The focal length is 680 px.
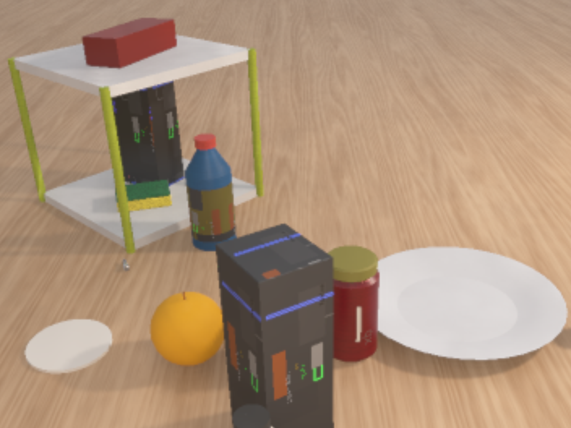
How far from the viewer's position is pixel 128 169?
3.859ft

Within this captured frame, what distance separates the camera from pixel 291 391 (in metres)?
0.583

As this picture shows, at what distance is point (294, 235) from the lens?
58.5 centimetres

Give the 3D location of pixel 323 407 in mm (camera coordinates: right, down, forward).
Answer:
(34, 177, 614)

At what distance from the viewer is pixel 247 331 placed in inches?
22.28

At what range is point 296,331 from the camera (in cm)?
55.9

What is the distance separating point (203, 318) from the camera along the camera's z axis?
0.719m

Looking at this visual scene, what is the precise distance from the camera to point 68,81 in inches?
37.51

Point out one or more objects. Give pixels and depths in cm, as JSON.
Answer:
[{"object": "bottle", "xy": [210, 195], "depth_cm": 94.7}, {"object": "plate", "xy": [466, 303], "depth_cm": 83.8}, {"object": "box", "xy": [281, 333], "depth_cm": 55.1}, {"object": "jar", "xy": [356, 302], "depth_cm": 70.7}]

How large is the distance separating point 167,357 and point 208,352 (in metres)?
0.044

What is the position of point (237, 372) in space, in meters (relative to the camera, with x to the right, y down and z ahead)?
(-0.044, 0.145, 0.613)

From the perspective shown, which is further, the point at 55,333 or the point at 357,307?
the point at 55,333

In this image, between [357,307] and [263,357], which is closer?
[263,357]

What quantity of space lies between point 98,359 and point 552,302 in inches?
21.12

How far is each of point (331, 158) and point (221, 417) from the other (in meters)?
0.713

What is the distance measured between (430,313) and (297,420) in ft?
0.925

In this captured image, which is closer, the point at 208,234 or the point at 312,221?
the point at 208,234

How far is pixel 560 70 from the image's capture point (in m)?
1.782
